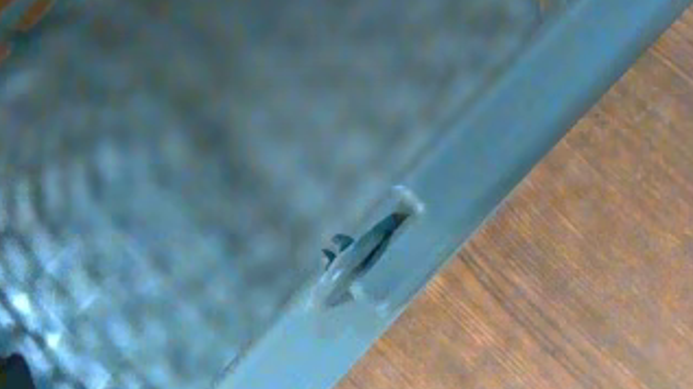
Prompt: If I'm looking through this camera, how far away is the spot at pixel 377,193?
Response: 38.6 cm from the camera.

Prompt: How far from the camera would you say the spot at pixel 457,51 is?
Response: The depth is 37.9 cm.

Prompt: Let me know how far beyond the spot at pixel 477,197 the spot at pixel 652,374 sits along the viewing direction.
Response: Around 24.0 cm, I think.

